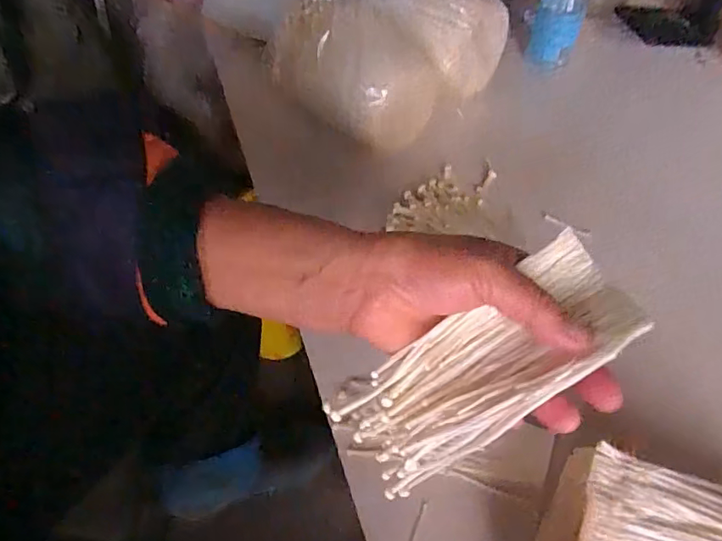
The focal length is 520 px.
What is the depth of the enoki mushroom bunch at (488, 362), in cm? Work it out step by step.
Endpoints: (348, 451), (600, 273)
Actual span ≈ 15.0 cm
Span in the image = √((600 − 348)² + (451 − 273)²) = 309 px
Depth = focal length × actual span ÷ span in the image = 520 × 15.0 ÷ 309 = 25.2 cm
